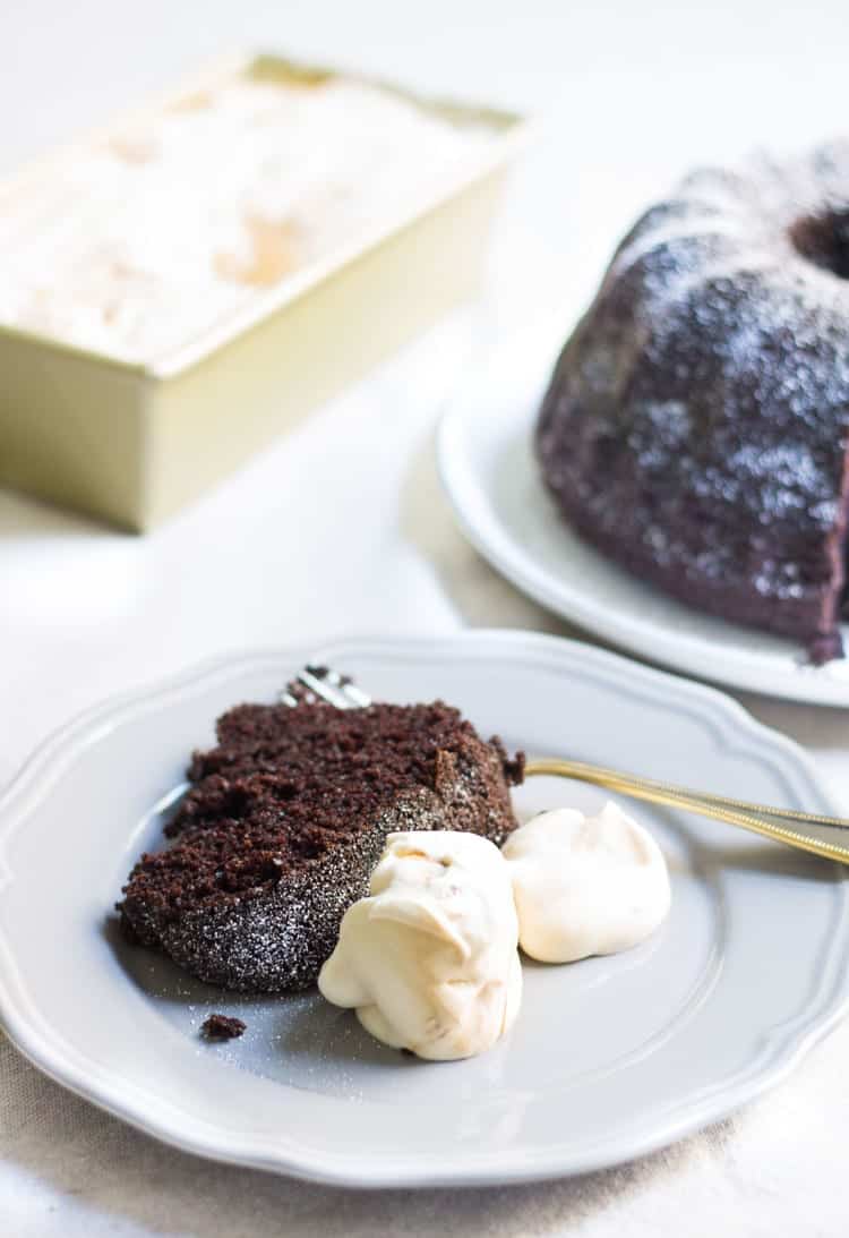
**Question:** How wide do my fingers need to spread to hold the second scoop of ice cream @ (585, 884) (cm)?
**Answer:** 3.9 cm

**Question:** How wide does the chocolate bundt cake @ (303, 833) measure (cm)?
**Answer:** 5.8 cm

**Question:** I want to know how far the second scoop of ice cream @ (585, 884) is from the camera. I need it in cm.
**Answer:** 59.6 cm

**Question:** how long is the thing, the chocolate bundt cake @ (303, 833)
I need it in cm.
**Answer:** 10.2 cm

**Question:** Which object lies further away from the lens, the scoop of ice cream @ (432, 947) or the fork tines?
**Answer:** the fork tines

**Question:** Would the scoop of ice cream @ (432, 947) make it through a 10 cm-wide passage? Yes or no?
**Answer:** yes

